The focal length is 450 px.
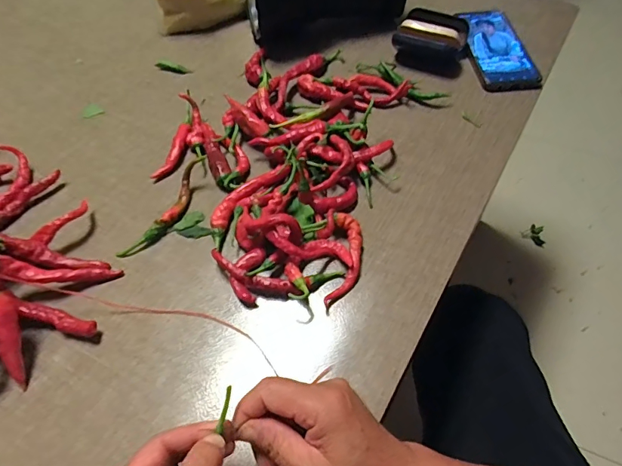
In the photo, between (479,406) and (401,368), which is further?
(479,406)

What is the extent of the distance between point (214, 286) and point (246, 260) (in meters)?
0.038

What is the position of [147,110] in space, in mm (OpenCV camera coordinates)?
(-193, -147, 567)

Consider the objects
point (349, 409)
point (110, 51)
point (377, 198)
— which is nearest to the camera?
point (349, 409)

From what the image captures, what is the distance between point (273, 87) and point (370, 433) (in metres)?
0.419

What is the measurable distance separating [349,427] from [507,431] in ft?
0.978

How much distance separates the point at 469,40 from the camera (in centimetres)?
61.3

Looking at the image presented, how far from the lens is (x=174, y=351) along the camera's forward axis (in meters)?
0.389

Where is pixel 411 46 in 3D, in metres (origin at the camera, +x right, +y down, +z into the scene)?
(0.134, -0.247, 0.585)

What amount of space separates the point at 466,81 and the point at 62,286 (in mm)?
507

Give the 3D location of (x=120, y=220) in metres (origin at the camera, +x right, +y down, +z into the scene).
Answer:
(-0.189, -0.012, 0.476)

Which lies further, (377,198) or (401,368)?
(377,198)

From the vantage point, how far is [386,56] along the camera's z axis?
624mm

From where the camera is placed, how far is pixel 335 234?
1.431 feet

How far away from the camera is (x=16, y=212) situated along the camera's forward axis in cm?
48.6

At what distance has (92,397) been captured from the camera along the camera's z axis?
0.372 metres

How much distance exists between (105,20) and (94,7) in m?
0.051

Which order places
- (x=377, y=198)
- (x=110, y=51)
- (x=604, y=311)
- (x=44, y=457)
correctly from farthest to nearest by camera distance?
(x=604, y=311) > (x=110, y=51) > (x=377, y=198) > (x=44, y=457)

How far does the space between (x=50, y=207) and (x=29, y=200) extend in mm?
21

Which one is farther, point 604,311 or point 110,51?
point 604,311

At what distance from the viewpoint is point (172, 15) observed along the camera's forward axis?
2.149ft

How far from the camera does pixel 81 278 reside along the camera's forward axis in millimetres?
424

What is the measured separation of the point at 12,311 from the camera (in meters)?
0.381
